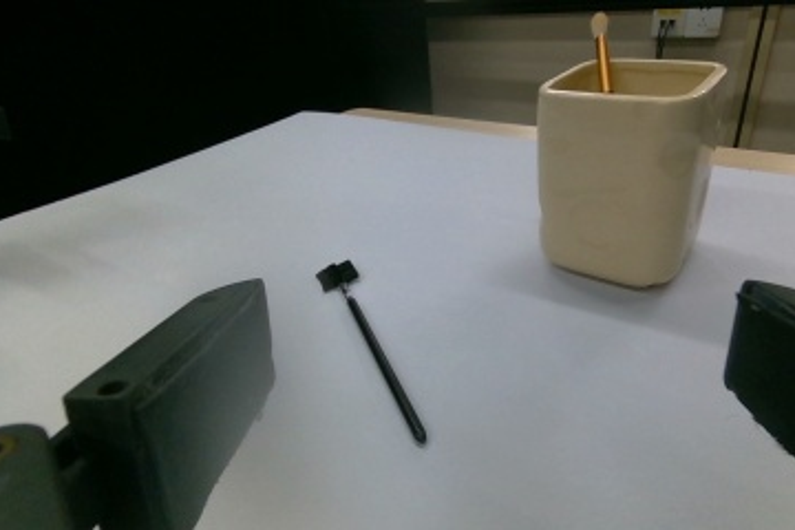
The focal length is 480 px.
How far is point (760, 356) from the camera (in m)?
0.079
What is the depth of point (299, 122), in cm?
67.0
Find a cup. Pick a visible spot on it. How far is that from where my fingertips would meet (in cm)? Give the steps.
Where the fingertips would meet: at (492, 291), depth ≈ 11.2 cm
Cup: at (626, 146), depth ≈ 23.0 cm
Ahead = object depth - fingertip depth = 23.0 - 11.2 = 11.8 cm
Right of the fingertips ≈ 7.4 cm
Down from the fingertips ≈ -6.3 cm
Total distance = sqrt(ahead^2 + right^2 + down^2) = sqrt(11.8^2 + 7.4^2 + (-6.3)^2) = 15.3 cm
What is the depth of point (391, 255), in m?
0.341
